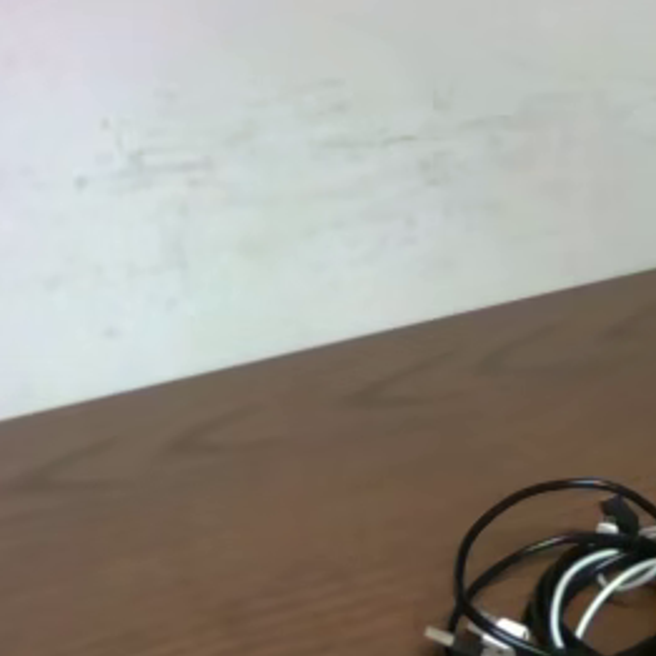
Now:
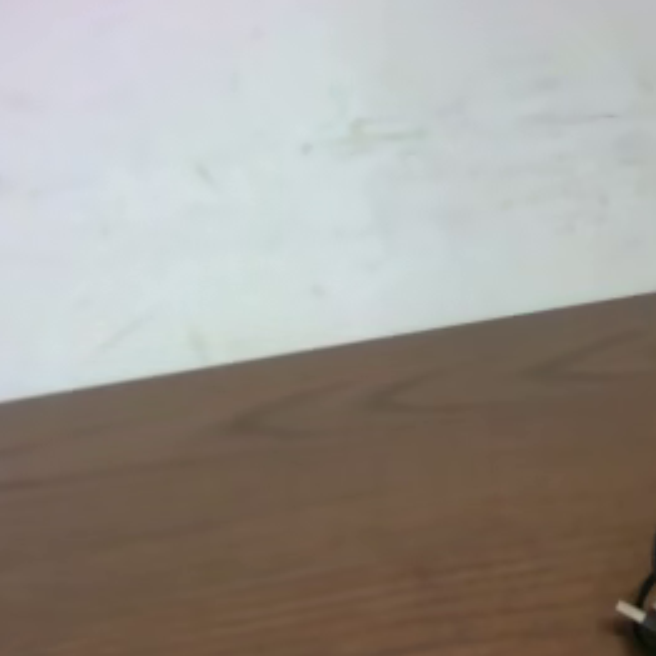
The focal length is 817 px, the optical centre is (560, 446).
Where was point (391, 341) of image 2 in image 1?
[199, 380]
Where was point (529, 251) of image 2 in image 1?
[338, 278]
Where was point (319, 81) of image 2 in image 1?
[88, 112]
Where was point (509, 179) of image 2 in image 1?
[309, 205]
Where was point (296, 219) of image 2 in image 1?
[77, 258]
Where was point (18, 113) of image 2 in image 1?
out of view
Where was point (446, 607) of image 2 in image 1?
[256, 653]
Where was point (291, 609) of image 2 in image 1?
out of view
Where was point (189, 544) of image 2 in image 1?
out of view
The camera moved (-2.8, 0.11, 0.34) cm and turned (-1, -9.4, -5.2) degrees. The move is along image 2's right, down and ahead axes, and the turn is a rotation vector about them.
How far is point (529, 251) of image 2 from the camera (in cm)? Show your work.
Same point in image 1: (338, 278)
Lens distortion: small
Corrected for the turn = (338, 278) rotated by (1, 9.4, 5.2) degrees = (492, 255)
Parallax in x = 492 - 529 = -37 px
Pixels from centre = 492 - 560 = -68 px
Depth = (focal length · move right - pixels from centre · move ahead) / parallax = (817 · (-2.8) - (-68) · 0.34) / (-37) = (-2287.6 - (-23.12)) / (-37) = -2264.48 / (-37) = 61.2 cm
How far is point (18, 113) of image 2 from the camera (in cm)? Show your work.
Same point in image 1: out of view, so can't triangulate
Estimated depth ≈ 48.2 cm
